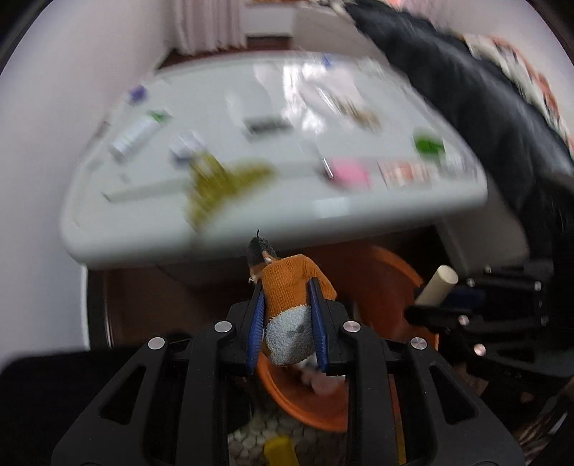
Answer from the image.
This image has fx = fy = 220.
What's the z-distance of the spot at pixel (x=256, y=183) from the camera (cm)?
Depth: 20.1 cm.
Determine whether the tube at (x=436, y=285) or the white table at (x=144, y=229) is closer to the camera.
Should be the tube.
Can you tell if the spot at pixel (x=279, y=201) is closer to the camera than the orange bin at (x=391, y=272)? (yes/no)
yes
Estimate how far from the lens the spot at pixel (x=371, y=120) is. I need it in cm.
29.1 cm.
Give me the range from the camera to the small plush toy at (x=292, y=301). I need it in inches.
Estimated at 4.2 in.
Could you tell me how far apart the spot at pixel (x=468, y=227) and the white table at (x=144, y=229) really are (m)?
They're about 0.611 m apart.
